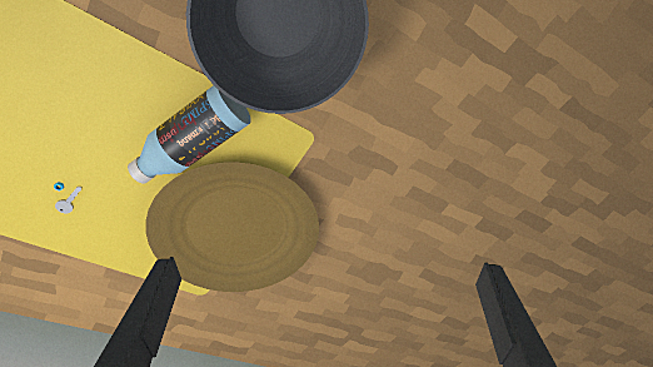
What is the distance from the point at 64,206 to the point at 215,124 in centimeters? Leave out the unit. 26
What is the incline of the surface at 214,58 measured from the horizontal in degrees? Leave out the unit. 65
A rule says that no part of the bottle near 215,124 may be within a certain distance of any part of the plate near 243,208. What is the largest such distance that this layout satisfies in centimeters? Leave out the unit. 1
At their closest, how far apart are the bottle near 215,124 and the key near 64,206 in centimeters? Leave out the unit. 9
